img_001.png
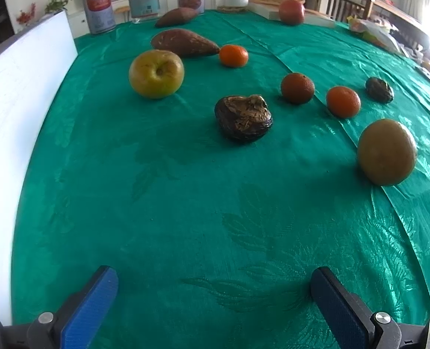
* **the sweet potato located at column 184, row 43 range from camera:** 24.7cm
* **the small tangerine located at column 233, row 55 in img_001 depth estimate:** 23.3cm
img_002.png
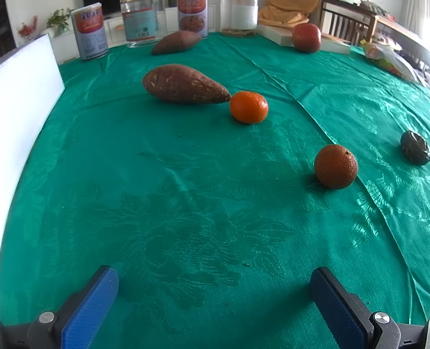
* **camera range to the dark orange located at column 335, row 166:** 13.7cm
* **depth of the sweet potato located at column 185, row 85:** 20.1cm
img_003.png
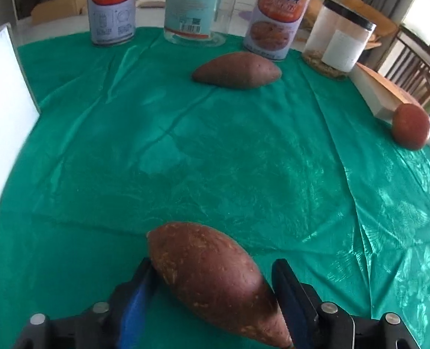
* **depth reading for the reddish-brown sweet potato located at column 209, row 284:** 8.9cm
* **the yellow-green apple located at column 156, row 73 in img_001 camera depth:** 17.8cm
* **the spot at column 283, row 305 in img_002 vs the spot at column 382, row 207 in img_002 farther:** the spot at column 382, row 207 in img_002
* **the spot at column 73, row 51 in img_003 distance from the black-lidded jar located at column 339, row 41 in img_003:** 36.4cm
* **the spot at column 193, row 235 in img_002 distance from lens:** 12.5cm
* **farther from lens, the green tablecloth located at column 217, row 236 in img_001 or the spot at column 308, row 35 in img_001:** the spot at column 308, row 35 in img_001
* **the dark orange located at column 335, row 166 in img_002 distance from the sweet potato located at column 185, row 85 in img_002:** 14.6cm
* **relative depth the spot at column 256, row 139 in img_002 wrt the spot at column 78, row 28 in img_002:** -14.0cm
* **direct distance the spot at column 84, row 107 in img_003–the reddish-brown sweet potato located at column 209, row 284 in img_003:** 18.4cm
